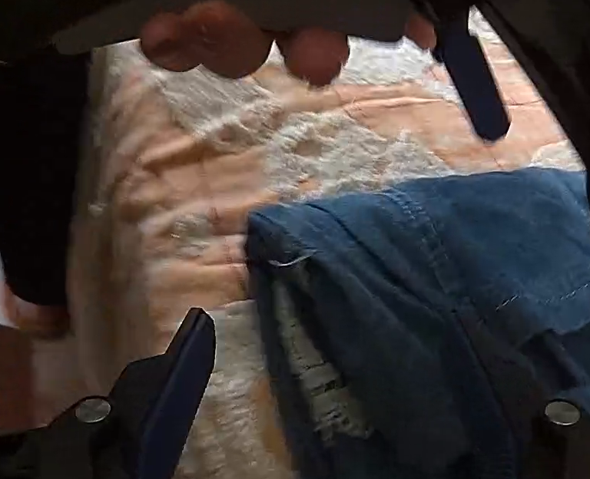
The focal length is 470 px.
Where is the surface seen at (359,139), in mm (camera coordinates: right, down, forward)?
(33, -51, 235)

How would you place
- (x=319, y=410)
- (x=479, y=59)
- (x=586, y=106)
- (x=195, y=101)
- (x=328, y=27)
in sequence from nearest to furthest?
1. (x=586, y=106)
2. (x=328, y=27)
3. (x=319, y=410)
4. (x=479, y=59)
5. (x=195, y=101)

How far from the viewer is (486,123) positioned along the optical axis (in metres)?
0.20

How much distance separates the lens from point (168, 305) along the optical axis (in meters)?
0.19

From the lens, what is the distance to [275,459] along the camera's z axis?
0.16 meters

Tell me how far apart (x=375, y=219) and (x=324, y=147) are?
0.07 m

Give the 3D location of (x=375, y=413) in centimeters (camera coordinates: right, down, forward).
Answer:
(2.6, 5.9, 15.0)

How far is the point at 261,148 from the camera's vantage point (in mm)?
220

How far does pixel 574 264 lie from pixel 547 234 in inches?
0.67

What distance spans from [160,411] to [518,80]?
0.37 metres

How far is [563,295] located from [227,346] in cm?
12.9

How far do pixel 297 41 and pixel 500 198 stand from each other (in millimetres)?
115

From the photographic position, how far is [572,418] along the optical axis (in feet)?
0.24

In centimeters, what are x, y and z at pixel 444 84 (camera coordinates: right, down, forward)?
(9.7, -10.0, 28.6)

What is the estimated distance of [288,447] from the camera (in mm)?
163

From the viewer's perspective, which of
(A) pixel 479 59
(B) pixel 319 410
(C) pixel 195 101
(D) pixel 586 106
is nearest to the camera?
(D) pixel 586 106

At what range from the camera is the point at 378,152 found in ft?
0.77

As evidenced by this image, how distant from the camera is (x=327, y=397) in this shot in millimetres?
158

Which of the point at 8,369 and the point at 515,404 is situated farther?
the point at 8,369

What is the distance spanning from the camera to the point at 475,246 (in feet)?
0.52

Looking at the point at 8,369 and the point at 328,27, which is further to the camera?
the point at 8,369

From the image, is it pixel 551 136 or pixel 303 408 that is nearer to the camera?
pixel 303 408

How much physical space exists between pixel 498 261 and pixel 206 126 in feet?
0.48
